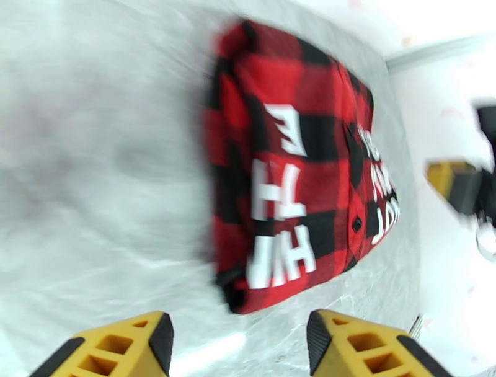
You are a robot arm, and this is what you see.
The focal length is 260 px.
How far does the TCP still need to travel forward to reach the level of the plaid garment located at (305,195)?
About 105 mm.
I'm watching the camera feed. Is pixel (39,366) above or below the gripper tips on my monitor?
Below.
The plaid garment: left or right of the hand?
Right.
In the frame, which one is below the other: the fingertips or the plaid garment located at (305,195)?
The fingertips.
